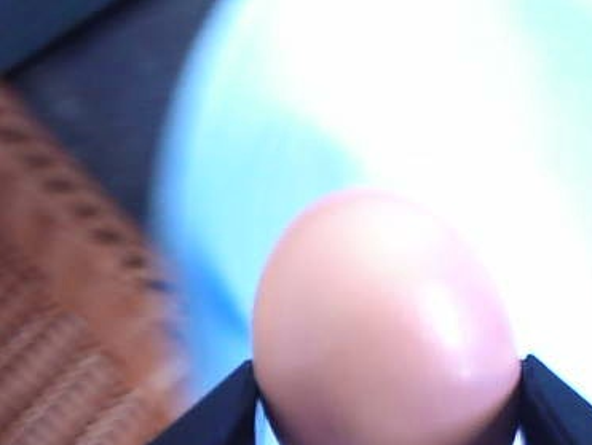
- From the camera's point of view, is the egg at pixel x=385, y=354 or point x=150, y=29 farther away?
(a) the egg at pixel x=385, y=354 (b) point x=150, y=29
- b
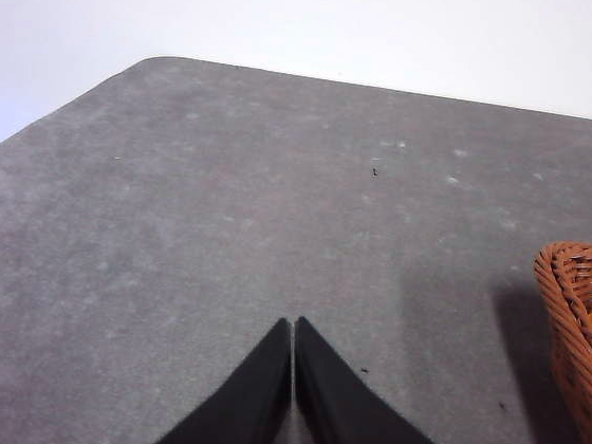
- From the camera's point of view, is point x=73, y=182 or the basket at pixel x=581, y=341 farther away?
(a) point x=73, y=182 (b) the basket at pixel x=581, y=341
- a
